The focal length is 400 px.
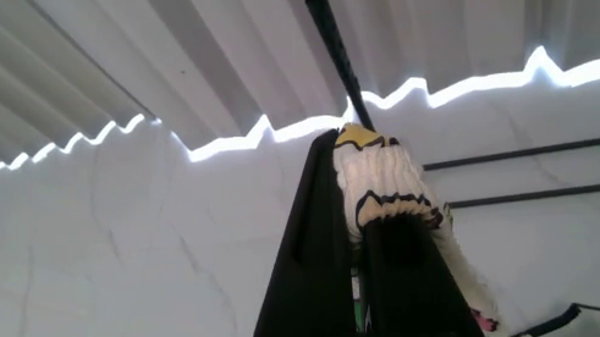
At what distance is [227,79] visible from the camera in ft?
4.578

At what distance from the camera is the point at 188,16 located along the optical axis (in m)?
1.182

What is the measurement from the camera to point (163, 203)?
160.7 cm

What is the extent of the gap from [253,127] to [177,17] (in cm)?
54.7

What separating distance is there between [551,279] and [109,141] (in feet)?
5.972

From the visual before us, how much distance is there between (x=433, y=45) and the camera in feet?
3.924

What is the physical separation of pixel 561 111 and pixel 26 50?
1861 millimetres

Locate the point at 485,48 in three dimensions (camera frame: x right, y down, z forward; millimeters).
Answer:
(573, -371, 1200)

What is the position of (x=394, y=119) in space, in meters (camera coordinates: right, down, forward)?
(0.335, -0.175, 1.405)

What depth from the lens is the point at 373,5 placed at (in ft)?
3.760

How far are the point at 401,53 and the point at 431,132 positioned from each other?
0.929 ft

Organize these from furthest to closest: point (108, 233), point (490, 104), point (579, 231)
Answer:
point (108, 233) → point (490, 104) → point (579, 231)

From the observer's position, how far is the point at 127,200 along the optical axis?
1.681 m

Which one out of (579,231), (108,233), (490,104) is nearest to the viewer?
(579,231)

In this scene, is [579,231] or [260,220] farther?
[260,220]

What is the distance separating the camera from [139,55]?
49.09 inches

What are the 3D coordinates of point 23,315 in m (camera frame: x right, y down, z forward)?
(-1.071, 0.571, 1.578)

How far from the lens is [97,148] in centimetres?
189.3

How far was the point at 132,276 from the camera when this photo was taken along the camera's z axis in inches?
58.28

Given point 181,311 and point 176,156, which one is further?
point 176,156

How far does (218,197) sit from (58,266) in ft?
2.417

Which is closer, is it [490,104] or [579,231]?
[579,231]

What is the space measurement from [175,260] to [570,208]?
1262 millimetres
